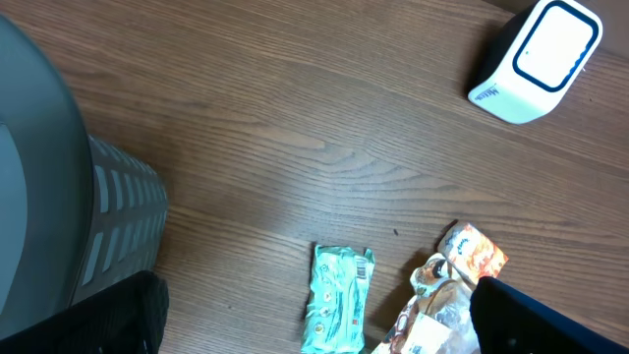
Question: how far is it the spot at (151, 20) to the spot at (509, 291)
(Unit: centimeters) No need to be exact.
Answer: 43 cm

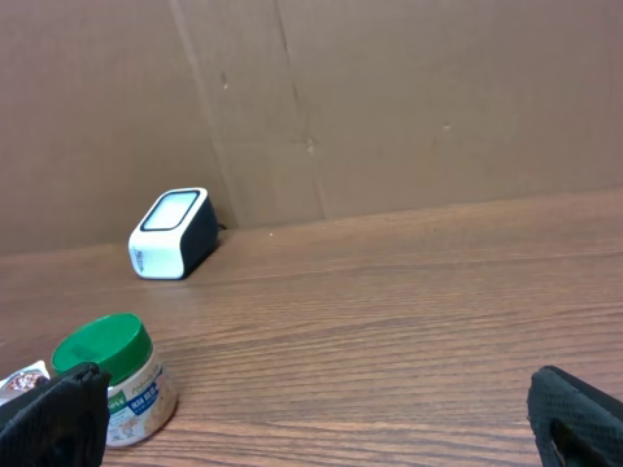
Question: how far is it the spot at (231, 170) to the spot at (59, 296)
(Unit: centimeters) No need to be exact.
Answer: 31 cm

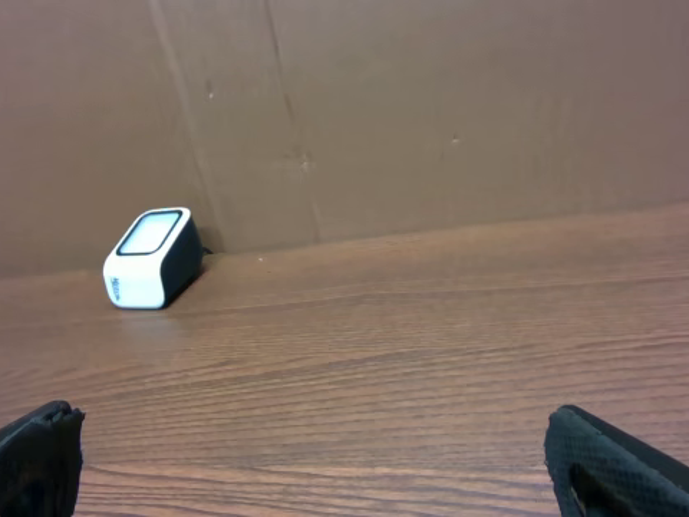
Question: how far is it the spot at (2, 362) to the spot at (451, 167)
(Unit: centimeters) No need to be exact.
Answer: 58 cm

